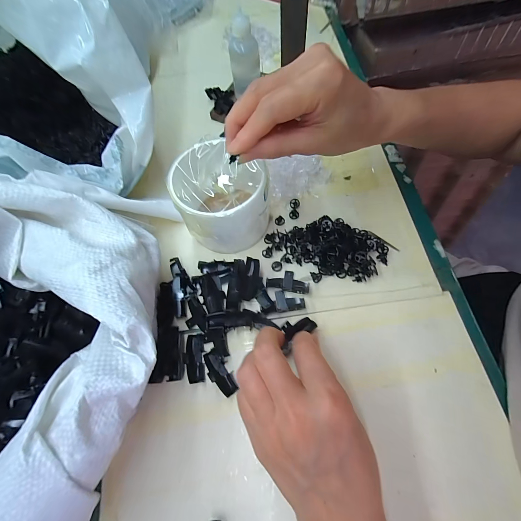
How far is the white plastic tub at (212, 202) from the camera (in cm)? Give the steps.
Opposite edges: (221, 137), (221, 253)
Physical span ≈ 11.3 cm
Apparent span = 253 − 137 = 116 px
Focal length ≈ 260 px
Depth = focal length × physical span / apparent span = 260 × 11.3 / 116 = 25.3 cm
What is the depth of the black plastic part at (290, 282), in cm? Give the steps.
Opposite edges: (266, 279), (309, 287)
Physical span ≈ 4.3 cm
Apparent span = √((309 − 266)² + (287 − 279)²) = 44 px
Depth = focal length × physical span / apparent span = 260 × 4.3 / 44 = 25.4 cm
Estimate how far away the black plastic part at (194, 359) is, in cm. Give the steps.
Opposite edges: (194, 334), (195, 383)
Physical span ≈ 4.4 cm
Apparent span = √((195 − 194)² + (383 − 334)²) = 49 px
Depth = focal length × physical span / apparent span = 260 × 4.4 / 49 = 23.3 cm
